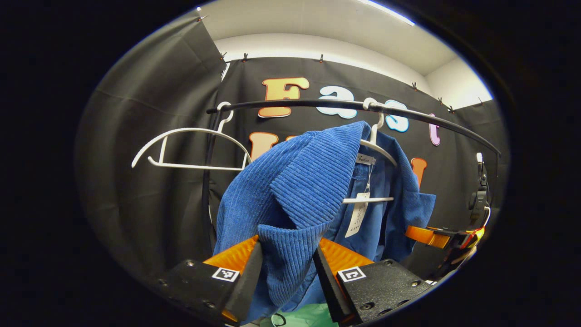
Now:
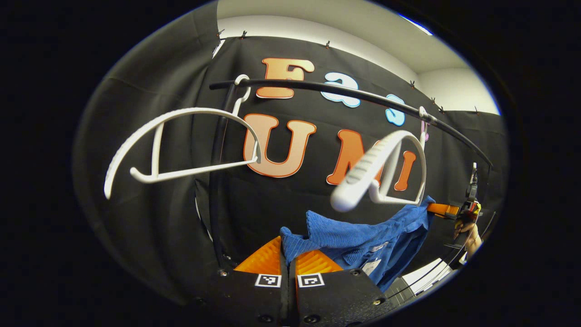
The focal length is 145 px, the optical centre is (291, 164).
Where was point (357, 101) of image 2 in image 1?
[354, 112]
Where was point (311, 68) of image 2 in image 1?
[306, 85]
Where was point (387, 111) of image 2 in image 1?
[388, 117]
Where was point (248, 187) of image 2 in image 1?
hidden
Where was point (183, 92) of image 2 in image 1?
[198, 114]
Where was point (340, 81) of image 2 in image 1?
[335, 93]
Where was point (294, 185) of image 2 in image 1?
hidden
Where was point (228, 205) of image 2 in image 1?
hidden
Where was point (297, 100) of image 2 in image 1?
[294, 116]
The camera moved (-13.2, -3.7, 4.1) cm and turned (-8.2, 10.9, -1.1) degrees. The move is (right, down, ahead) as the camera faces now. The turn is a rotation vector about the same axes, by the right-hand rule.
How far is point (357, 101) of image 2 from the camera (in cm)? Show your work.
Match in image 1: (354, 112)
Lens distortion: too large to triangulate
Estimated depth: about 62.4 cm
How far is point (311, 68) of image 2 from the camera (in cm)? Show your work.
Match in image 1: (306, 85)
Lens distortion: too large to triangulate
Estimated depth: about 57.9 cm
